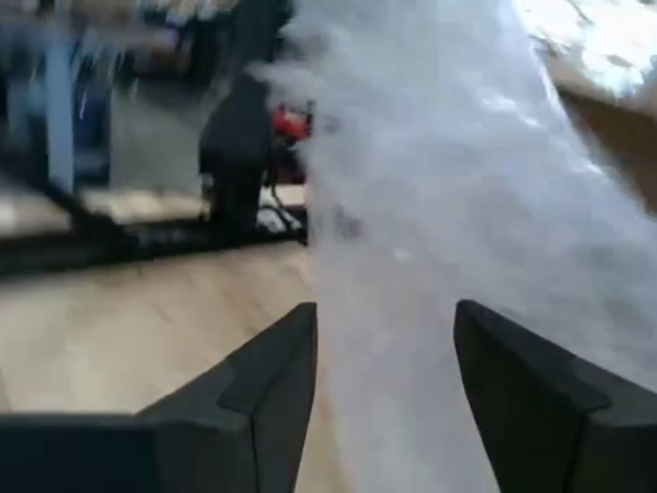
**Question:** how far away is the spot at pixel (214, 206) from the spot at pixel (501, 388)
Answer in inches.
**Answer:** 20.4

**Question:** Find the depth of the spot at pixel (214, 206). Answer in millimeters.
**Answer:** 562

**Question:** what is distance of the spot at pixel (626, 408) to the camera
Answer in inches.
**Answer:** 2.2

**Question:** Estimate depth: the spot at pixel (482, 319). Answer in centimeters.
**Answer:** 9.0

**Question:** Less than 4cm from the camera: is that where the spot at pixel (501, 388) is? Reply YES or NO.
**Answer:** NO

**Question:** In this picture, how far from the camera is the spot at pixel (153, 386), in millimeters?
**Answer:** 342

